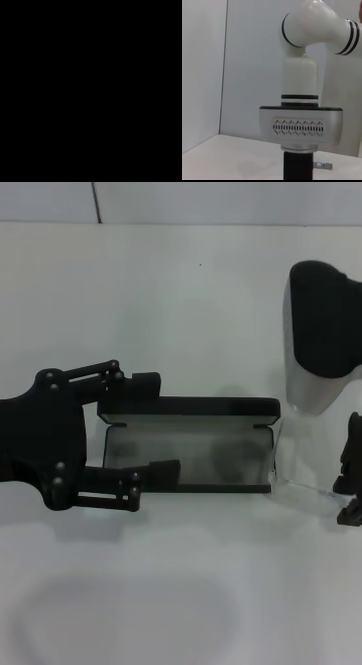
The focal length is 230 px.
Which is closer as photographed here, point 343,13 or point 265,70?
point 265,70

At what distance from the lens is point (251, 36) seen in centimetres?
85.7

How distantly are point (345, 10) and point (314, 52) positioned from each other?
119.4 cm

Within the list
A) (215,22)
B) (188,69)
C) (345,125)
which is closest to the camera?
(188,69)

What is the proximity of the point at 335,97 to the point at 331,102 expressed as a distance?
4.8 cm

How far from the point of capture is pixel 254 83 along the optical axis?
34.12 inches

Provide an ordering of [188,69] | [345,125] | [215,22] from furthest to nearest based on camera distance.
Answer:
[345,125] > [215,22] > [188,69]

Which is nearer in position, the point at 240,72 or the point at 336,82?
the point at 240,72

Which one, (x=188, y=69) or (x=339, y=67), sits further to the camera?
(x=339, y=67)

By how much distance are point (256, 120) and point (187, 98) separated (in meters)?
0.291

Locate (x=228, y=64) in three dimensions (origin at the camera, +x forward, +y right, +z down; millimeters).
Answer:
(877, -167, -98)

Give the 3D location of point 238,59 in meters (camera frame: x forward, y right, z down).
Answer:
(0.870, -0.127, -0.118)

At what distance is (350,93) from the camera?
1.766m

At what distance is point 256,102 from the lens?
871 mm

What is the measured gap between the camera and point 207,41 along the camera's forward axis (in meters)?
0.748

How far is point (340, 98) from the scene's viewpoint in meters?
1.778

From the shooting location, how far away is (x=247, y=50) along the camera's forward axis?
0.862 meters

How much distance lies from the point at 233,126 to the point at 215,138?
0.081 metres

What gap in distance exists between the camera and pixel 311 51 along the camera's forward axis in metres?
0.829

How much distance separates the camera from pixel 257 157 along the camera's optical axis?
2.359 feet

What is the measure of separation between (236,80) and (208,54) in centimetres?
15.9

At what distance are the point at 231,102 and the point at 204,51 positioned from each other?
235mm

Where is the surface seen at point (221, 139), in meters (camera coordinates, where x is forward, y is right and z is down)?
(0.847, -0.184, 0.182)
